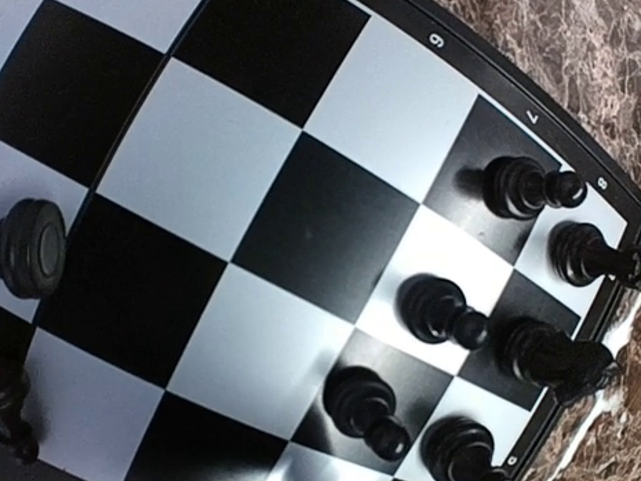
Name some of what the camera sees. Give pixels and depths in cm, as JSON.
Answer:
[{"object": "board", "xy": [174, 138], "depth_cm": 9.2}]

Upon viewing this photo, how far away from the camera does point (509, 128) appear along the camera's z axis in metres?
0.110

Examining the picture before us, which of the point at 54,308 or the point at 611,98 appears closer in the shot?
the point at 54,308

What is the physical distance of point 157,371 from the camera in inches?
3.75

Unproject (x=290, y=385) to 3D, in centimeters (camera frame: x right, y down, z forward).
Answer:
(-0.7, 3.2, 10.3)

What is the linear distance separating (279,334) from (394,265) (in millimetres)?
30

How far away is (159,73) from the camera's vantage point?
89mm

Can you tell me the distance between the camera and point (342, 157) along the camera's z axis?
10.1 cm

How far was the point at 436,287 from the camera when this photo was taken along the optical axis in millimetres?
104

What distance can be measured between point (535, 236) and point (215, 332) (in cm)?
8.3

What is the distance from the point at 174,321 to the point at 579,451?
0.157 metres

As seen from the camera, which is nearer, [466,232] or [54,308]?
[54,308]

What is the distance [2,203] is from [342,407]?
0.087m

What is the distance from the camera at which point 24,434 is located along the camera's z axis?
3.35 inches

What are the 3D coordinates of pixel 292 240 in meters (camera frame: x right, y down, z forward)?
(-0.006, 0.000, 0.100)

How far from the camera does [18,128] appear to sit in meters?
0.083

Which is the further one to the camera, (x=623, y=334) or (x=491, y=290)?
(x=623, y=334)

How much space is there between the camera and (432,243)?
10.8cm
